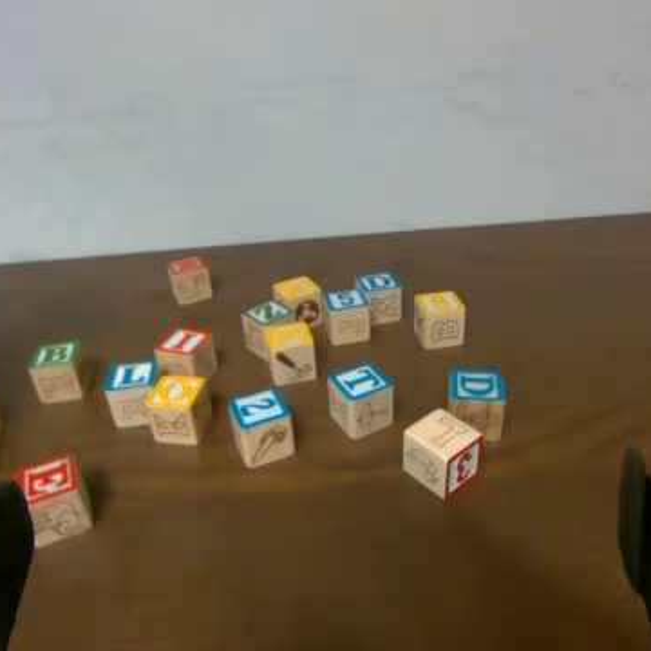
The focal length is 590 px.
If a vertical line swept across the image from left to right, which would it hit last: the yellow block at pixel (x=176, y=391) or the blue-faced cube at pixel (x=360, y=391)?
The blue-faced cube
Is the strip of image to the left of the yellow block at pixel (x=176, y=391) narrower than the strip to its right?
Yes
